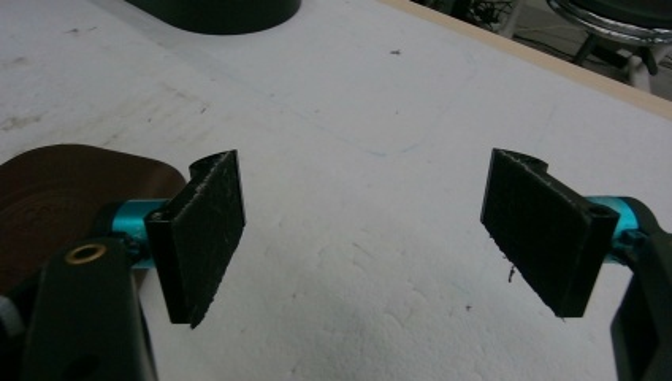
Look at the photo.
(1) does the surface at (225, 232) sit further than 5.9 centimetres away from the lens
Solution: yes
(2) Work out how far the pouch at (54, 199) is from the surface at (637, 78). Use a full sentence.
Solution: A straight line from the pouch at (54, 199) to the surface at (637, 78) would be 192.2 centimetres long.
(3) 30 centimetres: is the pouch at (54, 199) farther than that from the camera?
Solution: no
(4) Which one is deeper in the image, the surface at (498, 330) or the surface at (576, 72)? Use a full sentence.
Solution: Of the two, the surface at (576, 72) and the surface at (498, 330), the farther is the surface at (576, 72).
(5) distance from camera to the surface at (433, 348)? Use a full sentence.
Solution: The range from the camera to the surface at (433, 348) is 15.6 centimetres.
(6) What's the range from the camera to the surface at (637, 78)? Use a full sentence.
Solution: The range from the camera to the surface at (637, 78) is 141.3 centimetres.
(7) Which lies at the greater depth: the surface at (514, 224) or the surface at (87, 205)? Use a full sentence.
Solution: Between the surface at (514, 224) and the surface at (87, 205), the one lying at greater depth is the surface at (87, 205).
